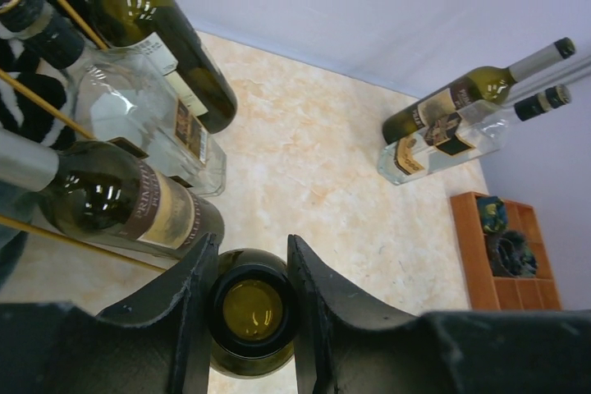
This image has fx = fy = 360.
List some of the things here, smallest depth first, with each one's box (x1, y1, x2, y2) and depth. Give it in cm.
1. clear glass bottle: [378, 85, 570, 185]; 51.1 cm
2. wooden compartment box: [451, 192, 561, 310]; 66.7 cm
3. dark green cloth: [486, 231, 538, 278]; 69.5 cm

